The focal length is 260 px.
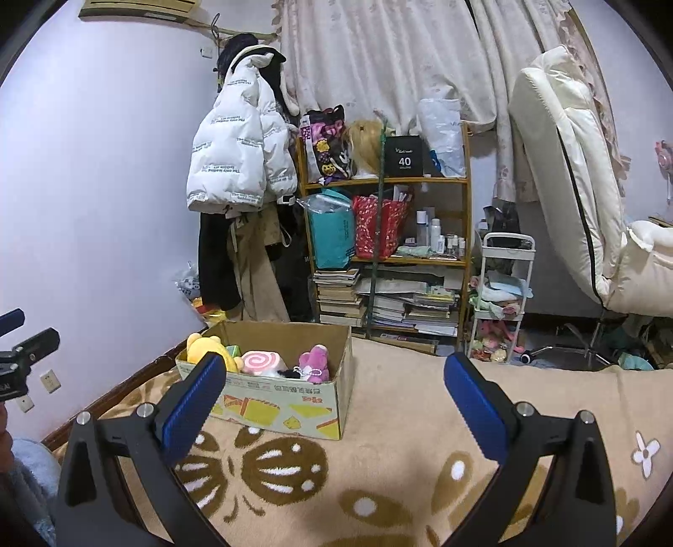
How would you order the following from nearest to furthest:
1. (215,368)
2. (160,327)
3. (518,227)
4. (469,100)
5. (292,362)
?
(215,368) < (292,362) < (518,227) < (469,100) < (160,327)

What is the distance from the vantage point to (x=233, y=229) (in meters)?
1.043

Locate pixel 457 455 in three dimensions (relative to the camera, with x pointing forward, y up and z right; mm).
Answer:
(255, -232, 160)

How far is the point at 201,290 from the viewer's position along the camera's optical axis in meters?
1.089

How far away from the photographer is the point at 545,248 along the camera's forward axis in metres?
0.962

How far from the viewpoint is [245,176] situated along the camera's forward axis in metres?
0.802

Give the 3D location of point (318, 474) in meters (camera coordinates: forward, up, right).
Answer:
(0.259, -0.247, -0.022)

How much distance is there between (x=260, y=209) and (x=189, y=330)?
75.8cm

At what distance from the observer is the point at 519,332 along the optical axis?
107.7cm

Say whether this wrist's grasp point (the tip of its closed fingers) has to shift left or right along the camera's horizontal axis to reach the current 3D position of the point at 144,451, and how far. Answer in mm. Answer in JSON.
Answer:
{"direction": "left", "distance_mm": 53}

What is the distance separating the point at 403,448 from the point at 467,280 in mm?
818

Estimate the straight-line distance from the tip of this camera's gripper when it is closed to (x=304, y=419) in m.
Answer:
0.226

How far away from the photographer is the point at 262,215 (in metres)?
1.133

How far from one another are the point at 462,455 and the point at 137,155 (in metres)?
1.489

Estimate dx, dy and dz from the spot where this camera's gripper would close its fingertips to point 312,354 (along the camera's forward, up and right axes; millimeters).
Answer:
(243, -76, -35)

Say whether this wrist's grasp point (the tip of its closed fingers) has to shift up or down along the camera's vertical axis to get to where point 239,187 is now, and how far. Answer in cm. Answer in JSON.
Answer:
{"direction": "up", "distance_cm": 34.7}

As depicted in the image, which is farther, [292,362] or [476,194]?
[476,194]

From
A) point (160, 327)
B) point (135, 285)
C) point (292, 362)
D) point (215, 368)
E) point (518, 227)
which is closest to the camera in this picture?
point (215, 368)

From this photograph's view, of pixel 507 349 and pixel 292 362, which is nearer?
pixel 292 362

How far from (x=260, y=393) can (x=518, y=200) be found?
1.173 meters

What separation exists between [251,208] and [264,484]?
99.7 cm

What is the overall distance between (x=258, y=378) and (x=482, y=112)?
47.48 inches

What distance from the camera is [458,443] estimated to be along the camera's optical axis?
273 mm

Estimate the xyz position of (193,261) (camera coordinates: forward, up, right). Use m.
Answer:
(1.211, 0.089, -0.741)

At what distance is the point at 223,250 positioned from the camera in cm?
105.2

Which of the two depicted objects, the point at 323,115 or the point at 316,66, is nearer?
the point at 323,115

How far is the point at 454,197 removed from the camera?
1.076m
